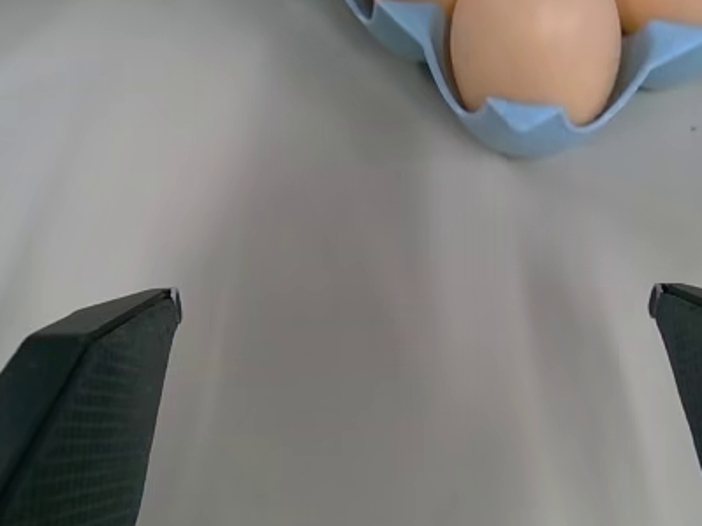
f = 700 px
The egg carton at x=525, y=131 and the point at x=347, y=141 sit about 6.2 cm from each other.
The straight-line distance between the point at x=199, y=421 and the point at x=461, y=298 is 6.3 cm.
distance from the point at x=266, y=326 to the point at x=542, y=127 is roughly 7.7 cm
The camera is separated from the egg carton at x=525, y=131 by 14.9 cm.
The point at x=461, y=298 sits 15.8 cm from the camera.
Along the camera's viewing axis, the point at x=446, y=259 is 16.5 cm out.
